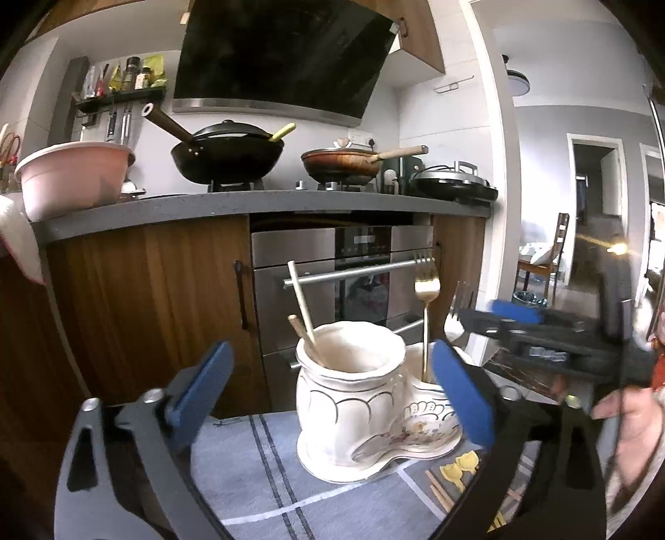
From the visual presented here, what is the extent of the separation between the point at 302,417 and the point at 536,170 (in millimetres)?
3822

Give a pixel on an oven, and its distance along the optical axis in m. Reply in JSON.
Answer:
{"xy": [345, 283], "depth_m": 0.647}

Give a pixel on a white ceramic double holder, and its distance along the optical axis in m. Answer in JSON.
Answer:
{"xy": [353, 399], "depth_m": 0.160}

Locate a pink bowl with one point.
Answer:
[71, 175]

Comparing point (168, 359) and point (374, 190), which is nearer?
point (168, 359)

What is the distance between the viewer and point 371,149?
126.8cm

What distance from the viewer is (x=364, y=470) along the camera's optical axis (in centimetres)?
18.9

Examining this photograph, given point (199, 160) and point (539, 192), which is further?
point (539, 192)

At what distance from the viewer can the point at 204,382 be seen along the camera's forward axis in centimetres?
8.1

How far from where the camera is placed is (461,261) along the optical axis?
942mm

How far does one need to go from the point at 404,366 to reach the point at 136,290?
0.478 m

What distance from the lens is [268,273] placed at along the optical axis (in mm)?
536

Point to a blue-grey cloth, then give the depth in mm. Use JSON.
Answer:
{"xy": [258, 470], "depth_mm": 203}

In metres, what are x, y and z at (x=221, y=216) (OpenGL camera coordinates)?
(-0.210, 0.109, -0.459)

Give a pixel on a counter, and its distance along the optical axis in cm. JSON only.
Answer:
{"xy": [249, 204], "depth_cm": 45.7}

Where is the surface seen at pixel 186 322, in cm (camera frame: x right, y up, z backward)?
(-29.1, -10.3, -45.9)

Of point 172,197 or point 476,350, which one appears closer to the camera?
point 172,197

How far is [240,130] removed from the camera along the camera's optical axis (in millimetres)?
585

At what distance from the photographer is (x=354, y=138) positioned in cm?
120.3

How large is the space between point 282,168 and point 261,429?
104.4cm

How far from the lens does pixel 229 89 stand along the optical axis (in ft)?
2.512

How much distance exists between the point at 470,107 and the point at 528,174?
102.32 inches
